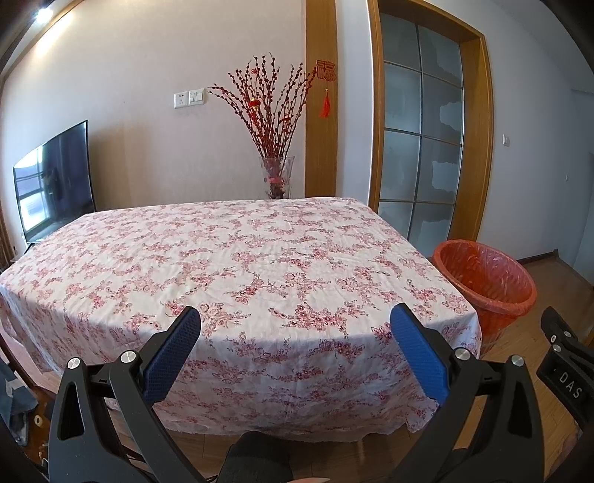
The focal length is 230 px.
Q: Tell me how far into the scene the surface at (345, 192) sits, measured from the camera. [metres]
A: 1.21 m.
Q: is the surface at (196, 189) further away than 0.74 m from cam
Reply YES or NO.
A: YES.
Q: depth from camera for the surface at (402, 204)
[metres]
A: 1.60 m.
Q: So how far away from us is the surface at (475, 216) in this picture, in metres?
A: 1.37 m.
